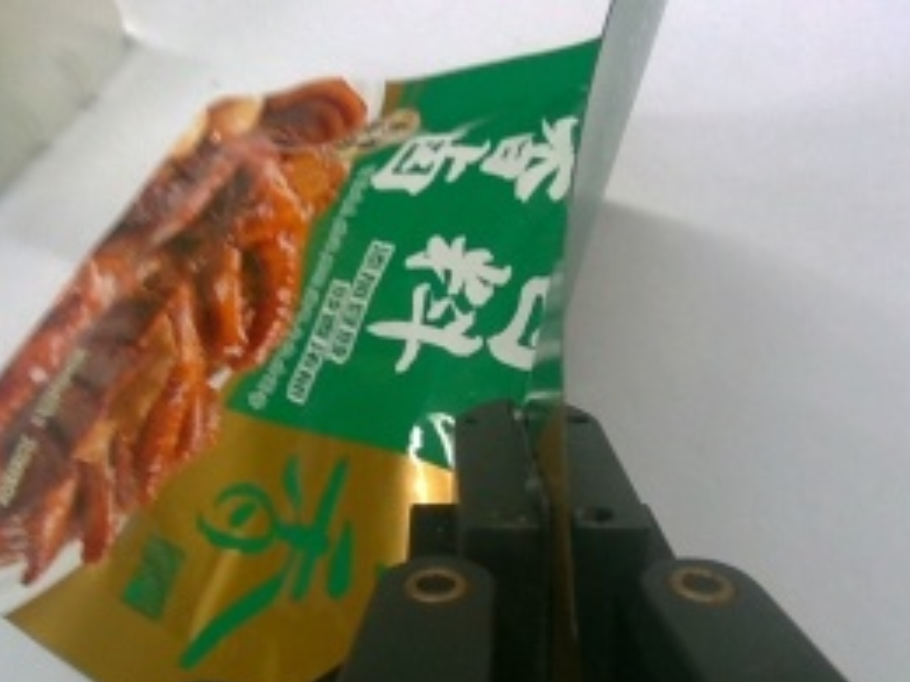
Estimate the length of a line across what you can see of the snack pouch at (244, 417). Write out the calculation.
Real span ≈ 20.1 cm
Opposite edges: (62, 655), (519, 61)
Span in pixels = √((519 − 62)² + (655 − 61)²) = 749 px
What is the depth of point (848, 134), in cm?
18.9
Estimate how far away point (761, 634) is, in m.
0.063
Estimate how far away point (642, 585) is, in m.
0.071
